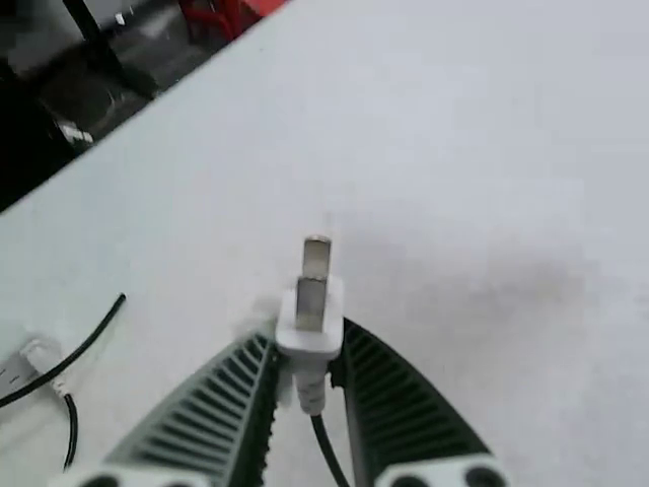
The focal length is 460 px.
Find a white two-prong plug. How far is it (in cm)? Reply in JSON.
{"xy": [309, 312], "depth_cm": 11.5}
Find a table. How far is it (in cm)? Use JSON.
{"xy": [487, 153], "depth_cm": 29.5}
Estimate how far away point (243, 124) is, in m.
0.337
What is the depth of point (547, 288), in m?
0.248
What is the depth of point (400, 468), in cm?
7.9
